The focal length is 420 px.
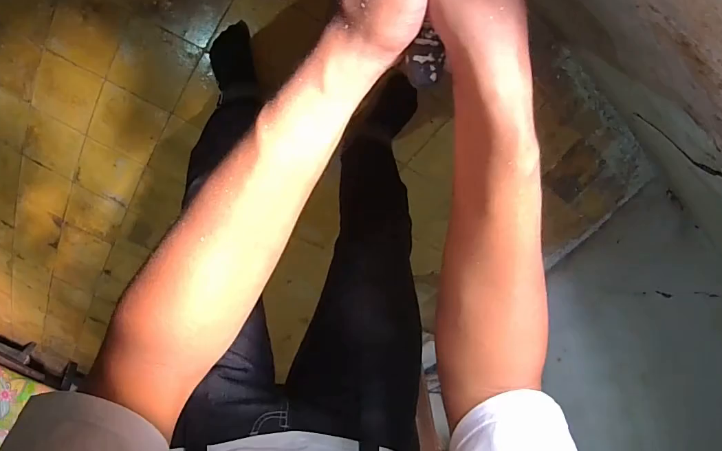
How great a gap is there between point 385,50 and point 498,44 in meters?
0.057

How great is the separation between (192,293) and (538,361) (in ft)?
0.807

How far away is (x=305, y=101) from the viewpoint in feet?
0.692

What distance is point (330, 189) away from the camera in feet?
4.166

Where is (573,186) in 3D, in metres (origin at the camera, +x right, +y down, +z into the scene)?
(0.717, -0.109, 1.287)

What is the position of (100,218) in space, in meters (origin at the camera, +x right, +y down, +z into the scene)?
(-0.821, -0.003, 1.164)

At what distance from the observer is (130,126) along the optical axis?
0.972 m

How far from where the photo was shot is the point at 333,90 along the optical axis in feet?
0.691

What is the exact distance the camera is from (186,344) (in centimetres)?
23.9

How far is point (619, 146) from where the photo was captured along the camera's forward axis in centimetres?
118.1

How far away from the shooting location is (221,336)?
0.265m

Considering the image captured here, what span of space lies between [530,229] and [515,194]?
0.091ft

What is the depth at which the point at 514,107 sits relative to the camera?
19.6cm

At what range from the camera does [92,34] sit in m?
0.787

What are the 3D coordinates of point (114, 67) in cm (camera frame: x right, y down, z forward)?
(-60.5, -38.3, 85.9)
